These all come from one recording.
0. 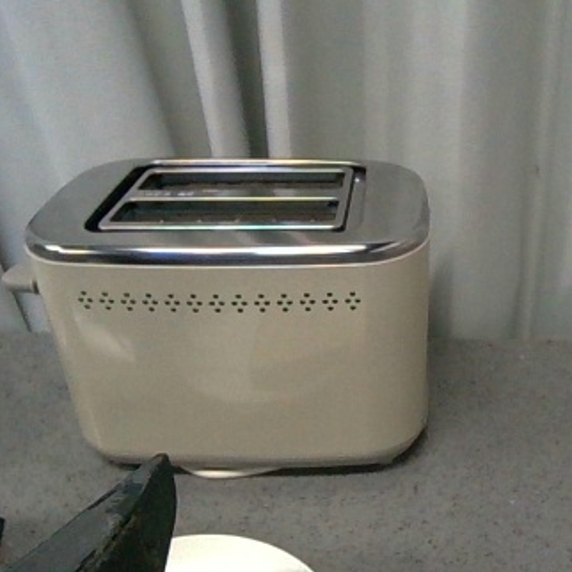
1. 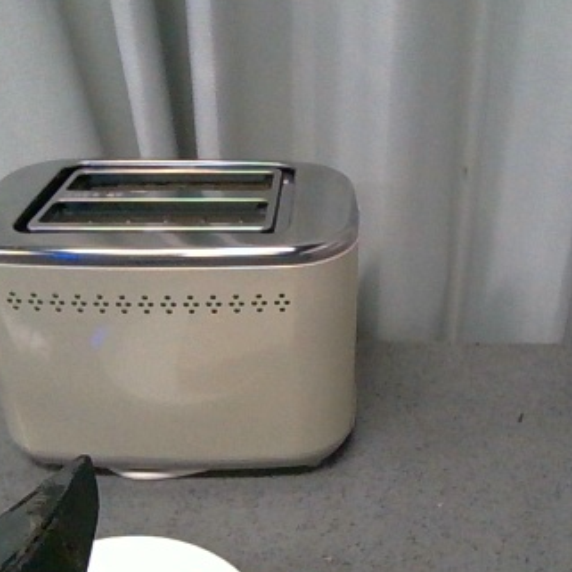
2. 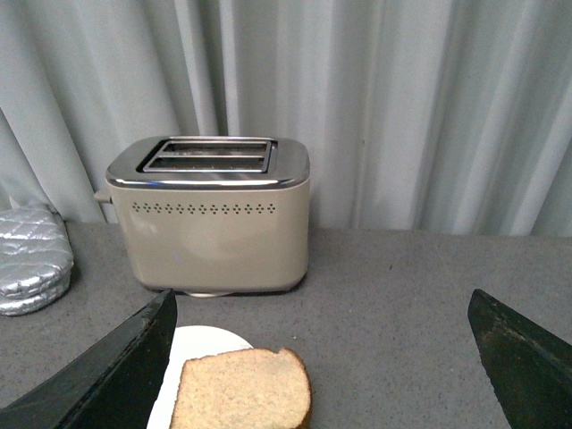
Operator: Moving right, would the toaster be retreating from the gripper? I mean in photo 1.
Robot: no
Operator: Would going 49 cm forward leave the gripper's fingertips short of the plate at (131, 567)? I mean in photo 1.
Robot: no
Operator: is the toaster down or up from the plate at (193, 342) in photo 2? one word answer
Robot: up
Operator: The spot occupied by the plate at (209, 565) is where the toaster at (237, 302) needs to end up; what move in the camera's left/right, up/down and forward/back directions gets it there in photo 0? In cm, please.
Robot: left 1.9 cm, down 15.7 cm and forward 0.5 cm
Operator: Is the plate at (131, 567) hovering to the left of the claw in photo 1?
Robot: yes
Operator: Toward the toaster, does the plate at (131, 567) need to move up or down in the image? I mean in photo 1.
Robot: up
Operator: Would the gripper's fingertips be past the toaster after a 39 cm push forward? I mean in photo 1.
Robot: yes
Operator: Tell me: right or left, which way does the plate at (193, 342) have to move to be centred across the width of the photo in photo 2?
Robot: right
